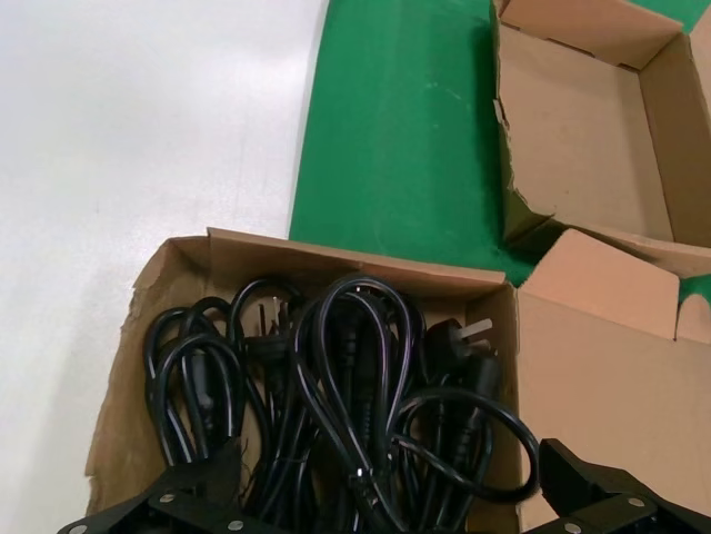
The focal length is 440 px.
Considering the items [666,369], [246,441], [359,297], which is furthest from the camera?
[666,369]

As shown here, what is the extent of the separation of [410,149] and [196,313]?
0.208 metres

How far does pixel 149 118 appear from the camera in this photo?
0.298m

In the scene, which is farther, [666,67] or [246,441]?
[666,67]

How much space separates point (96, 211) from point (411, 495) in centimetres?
25.1

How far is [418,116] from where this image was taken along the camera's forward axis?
36.1 cm

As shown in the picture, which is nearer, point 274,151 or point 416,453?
point 416,453

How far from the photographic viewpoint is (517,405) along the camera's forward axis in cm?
24.5

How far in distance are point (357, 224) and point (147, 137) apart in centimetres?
15.5

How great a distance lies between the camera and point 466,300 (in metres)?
0.296

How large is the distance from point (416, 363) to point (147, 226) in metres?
0.188

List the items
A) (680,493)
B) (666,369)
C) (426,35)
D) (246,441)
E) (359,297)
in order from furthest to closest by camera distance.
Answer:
(426,35), (666,369), (680,493), (246,441), (359,297)

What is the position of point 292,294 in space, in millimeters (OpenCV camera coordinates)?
(-40, 15, 268)

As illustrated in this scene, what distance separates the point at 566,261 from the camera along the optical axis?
0.918 ft

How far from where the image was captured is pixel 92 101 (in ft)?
0.956

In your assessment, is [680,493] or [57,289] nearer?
[57,289]

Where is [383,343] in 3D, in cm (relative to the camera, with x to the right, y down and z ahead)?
(1.2, 3.5, 21.0)

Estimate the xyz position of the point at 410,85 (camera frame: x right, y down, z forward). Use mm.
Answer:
(45, -157, 370)

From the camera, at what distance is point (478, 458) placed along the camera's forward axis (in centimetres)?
23.8

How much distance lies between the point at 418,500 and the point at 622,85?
453 mm

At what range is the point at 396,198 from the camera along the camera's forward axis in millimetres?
329

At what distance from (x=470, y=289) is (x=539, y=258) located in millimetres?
102

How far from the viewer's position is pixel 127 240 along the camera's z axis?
0.268m
